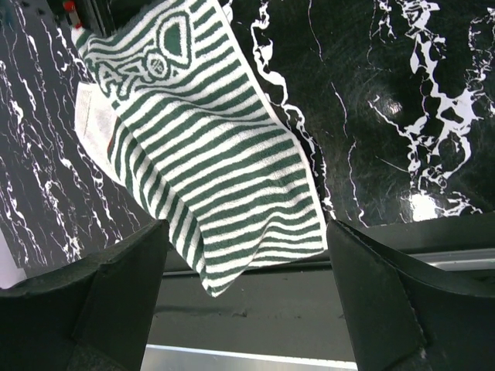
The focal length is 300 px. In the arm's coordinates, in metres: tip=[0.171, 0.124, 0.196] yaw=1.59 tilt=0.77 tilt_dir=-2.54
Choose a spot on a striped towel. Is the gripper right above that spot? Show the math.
Striped towel: pixel (202, 151)
Where the gripper would land: (334, 167)
Gap right in the image: about -0.137 m
Gap up in the image: about 0.015 m
Image right, in the arm's axes = (cos(yaw), sin(yaw)) = (cos(1.59), sin(1.59)) = (-0.019, 1.000)
Image up, in the arm's axes = (-sin(yaw), cos(yaw)) = (-1.000, -0.019)
Move = gap right * image right + gap up * image up = -0.137 * (-0.019, 1.000) + 0.015 * (-1.000, -0.019) = (-0.012, -0.137) m
New position = tip + move = (0.171, 0.124) + (-0.012, -0.137) = (0.159, -0.013) m
Distance to move = sqrt((-0.012)^2 + (-0.137)^2) = 0.138 m
Lined up (within 0.02 m)? 0.138 >= 0.02, so no
